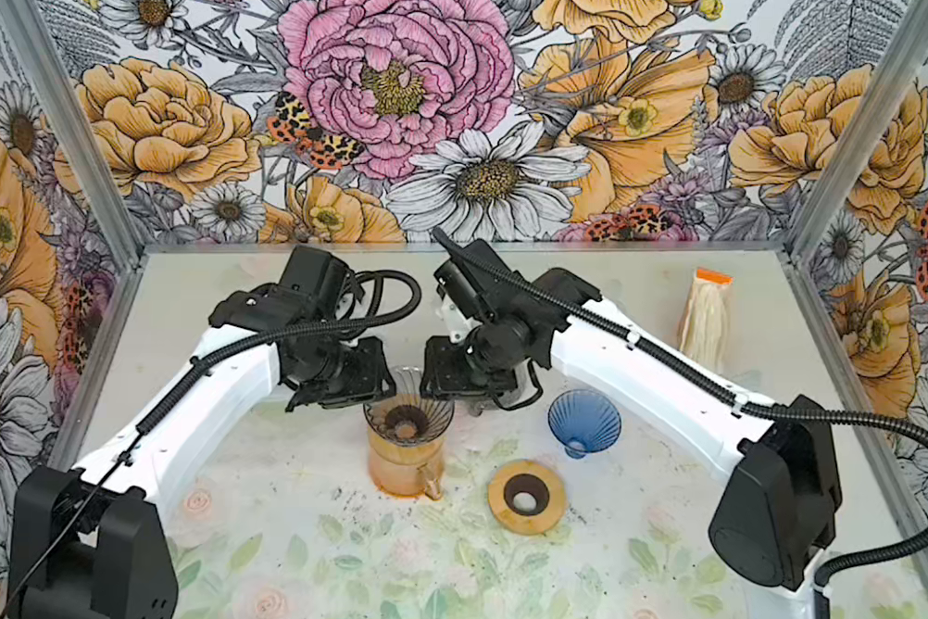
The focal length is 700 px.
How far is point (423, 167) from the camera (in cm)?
115.4
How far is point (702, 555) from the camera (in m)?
0.89
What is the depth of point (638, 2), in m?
0.95
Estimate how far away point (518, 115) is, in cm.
108.0
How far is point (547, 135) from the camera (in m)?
1.10
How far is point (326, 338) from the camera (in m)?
0.73
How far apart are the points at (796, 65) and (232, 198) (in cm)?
90.6
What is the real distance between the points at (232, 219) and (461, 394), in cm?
65.9
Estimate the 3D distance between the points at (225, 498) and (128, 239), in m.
0.55
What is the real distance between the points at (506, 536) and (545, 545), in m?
0.05
